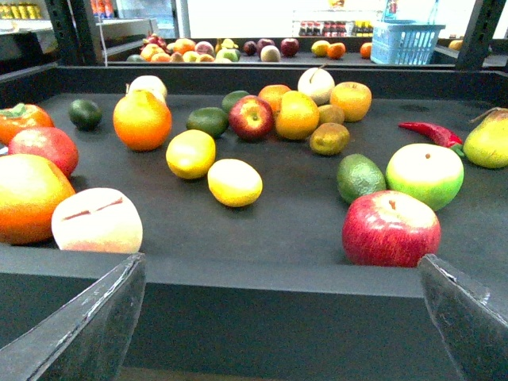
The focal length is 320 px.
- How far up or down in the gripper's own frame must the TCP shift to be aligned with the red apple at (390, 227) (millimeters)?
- 80 mm down
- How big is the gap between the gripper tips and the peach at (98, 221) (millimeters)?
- 224 mm
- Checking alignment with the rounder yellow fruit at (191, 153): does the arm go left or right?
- left
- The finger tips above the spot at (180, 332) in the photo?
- yes
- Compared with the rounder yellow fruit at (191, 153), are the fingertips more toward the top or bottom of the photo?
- bottom
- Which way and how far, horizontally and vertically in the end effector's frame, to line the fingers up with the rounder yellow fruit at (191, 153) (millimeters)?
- 96 mm to the left / 103 mm down
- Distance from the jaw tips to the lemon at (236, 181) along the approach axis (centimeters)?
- 26.7 cm
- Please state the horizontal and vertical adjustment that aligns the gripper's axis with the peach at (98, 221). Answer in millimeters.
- 143 mm to the left / 88 mm down
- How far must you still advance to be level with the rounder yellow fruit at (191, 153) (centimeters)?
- 33.7 cm
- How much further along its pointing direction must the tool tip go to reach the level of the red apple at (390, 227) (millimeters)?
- 131 mm
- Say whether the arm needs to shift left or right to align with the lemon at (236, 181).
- left
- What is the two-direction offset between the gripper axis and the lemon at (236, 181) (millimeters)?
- 30 mm to the left / 110 mm down
